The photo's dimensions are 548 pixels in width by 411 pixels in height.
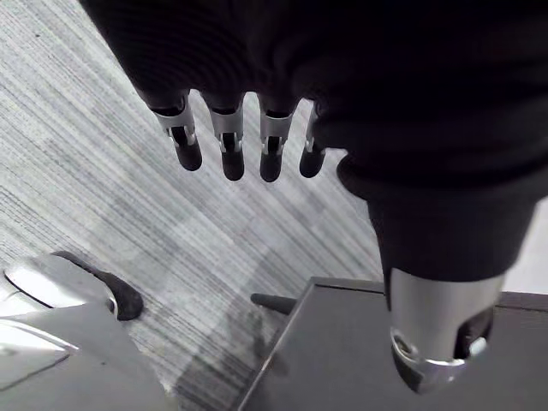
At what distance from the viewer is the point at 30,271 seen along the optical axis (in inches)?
8.82

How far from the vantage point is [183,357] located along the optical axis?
1.838 feet

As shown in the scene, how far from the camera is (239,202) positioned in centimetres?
67.0

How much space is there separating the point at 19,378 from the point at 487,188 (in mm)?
163

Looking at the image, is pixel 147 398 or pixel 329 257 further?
pixel 329 257

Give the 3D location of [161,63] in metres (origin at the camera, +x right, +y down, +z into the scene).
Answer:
(-0.030, -0.038, 0.066)

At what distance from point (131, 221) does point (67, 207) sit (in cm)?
11.4

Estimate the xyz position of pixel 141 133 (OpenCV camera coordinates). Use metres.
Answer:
(-0.312, -0.180, 0.587)

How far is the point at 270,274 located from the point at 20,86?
655 mm

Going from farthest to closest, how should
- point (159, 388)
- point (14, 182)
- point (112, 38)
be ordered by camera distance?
point (14, 182) > point (159, 388) > point (112, 38)

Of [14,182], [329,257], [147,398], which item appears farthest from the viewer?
[329,257]

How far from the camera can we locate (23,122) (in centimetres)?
49.8

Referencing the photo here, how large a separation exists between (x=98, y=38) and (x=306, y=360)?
751 millimetres

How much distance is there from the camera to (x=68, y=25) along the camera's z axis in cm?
54.6

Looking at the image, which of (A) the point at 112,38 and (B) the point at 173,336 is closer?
(A) the point at 112,38

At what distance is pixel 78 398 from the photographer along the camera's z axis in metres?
0.102

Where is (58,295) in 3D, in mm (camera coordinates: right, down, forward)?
(-188, 70, 221)

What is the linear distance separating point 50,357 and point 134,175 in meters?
0.520

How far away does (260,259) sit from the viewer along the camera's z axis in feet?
2.216

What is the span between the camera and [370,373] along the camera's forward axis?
24.6 centimetres

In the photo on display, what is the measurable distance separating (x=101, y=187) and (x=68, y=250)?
0.448 feet

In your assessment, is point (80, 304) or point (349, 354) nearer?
point (80, 304)

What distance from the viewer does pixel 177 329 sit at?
563mm
